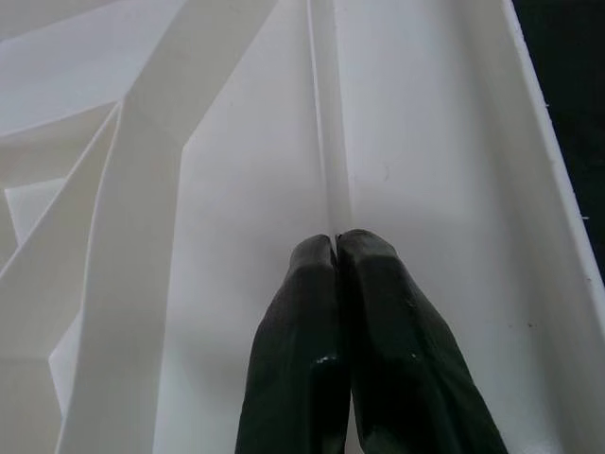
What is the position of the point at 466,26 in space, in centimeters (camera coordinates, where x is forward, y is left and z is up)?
(12.2, -5.2, 6.5)

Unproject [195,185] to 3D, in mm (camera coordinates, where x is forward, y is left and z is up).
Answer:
(144, 42, 16)

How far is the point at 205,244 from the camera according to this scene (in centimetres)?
13.6

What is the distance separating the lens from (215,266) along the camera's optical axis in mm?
133

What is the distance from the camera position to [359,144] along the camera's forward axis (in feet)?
0.412

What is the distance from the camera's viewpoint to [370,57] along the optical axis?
13.2 cm

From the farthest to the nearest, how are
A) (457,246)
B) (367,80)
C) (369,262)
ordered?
(367,80), (457,246), (369,262)

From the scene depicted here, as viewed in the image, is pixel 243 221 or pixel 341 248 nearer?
pixel 341 248

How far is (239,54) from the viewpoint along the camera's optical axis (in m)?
0.159

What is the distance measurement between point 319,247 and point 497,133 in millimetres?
66

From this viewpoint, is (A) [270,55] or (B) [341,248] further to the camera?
(A) [270,55]

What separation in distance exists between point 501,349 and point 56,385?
145mm

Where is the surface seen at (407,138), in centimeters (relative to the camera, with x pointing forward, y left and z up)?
(12.0, -3.2, 2.8)

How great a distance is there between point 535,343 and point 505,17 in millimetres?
91

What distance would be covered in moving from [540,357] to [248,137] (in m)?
0.114

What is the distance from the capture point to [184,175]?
0.147m

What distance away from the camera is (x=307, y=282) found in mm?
69

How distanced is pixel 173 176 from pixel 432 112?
0.098 metres

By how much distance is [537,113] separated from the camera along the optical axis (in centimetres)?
10.1

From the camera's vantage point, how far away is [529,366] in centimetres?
9.0

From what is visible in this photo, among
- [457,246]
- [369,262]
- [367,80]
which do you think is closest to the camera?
[369,262]

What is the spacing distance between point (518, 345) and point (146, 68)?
16.1 centimetres

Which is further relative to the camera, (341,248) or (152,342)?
(152,342)
